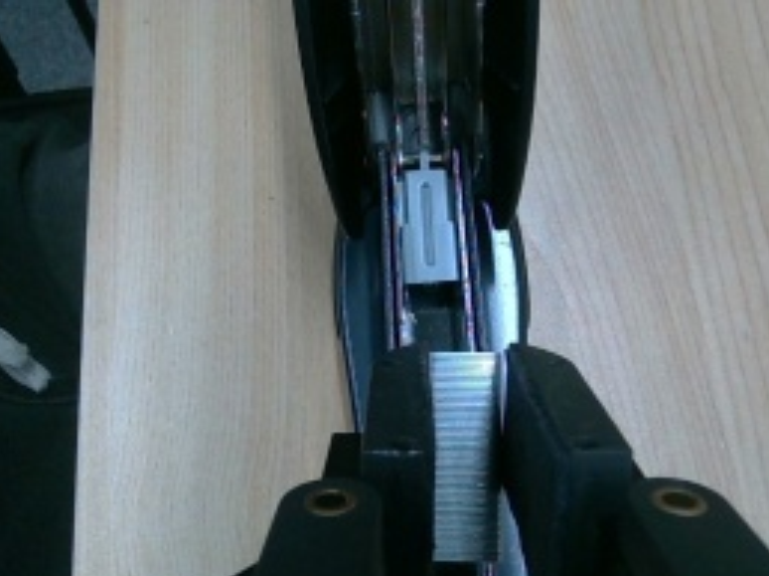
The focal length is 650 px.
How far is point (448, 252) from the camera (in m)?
0.148
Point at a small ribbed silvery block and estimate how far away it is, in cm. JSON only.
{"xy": [463, 371], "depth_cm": 10.3}
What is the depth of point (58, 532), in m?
0.255
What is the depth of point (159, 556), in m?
0.173
